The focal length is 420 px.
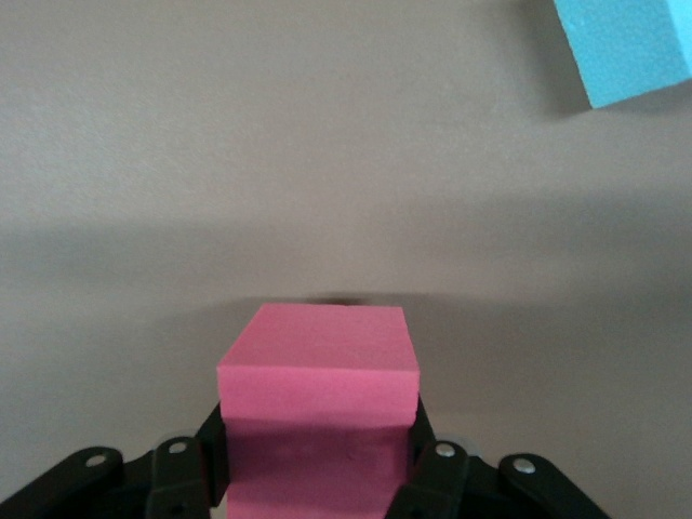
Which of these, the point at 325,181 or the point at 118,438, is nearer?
the point at 325,181

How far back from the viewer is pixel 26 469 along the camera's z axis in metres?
0.23

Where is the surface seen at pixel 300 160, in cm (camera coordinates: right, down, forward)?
(-2.3, -4.9, 19.8)

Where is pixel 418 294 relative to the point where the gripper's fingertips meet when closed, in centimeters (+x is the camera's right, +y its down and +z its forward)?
(4.5, -4.7, 4.7)

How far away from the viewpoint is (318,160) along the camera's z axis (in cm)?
19.8

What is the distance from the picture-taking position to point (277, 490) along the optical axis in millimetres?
128

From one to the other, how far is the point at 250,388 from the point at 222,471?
0.03 meters

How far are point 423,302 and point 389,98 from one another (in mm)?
99

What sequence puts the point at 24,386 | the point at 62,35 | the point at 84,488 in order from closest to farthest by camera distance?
the point at 84,488 < the point at 62,35 < the point at 24,386

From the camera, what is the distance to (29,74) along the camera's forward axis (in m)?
0.19

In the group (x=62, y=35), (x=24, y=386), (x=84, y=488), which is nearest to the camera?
(x=84, y=488)

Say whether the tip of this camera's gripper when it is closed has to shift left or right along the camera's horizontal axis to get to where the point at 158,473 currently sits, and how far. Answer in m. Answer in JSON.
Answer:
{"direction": "left", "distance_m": 0.035}

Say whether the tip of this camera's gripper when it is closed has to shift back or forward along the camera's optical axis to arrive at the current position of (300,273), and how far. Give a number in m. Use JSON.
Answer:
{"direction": "forward", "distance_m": 0.044}

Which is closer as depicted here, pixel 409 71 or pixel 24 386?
pixel 409 71

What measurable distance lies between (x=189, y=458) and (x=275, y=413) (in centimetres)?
2.5

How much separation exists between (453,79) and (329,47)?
0.194ft

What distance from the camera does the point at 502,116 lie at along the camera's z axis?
0.20 metres

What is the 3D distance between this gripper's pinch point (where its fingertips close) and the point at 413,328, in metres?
0.07

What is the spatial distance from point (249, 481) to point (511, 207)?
6.47 inches

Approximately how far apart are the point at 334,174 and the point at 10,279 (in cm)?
16.9

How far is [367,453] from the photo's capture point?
125 mm

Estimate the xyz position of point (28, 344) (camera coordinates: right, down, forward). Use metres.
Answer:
(-0.164, 0.041, 0.212)

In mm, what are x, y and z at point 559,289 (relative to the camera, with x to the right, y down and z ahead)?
(107, 13, 212)

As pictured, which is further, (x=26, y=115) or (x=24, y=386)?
(x=24, y=386)

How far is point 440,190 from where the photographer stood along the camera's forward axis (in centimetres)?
20.2

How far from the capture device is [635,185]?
20.4 centimetres

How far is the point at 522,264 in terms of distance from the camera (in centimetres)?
21.0
